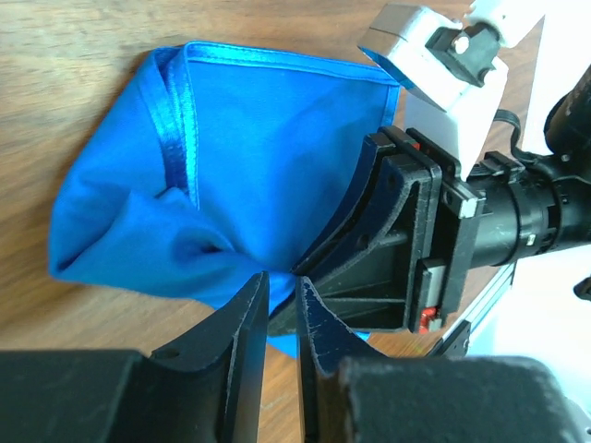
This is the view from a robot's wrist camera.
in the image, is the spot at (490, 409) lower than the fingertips Yes
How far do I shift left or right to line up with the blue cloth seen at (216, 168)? Left by 1.3 inches
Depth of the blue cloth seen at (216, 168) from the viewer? 7.0 inches
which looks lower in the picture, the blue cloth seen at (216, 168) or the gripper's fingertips The gripper's fingertips
